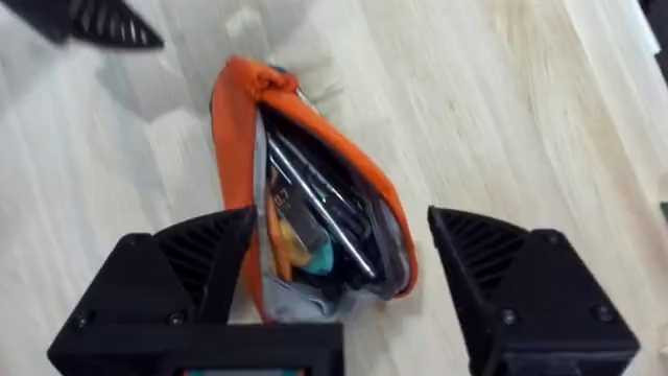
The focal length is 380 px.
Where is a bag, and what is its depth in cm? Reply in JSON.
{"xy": [324, 187], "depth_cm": 31.3}
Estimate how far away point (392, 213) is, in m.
0.26
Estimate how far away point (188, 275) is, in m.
0.13
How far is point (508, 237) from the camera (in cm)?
14.5
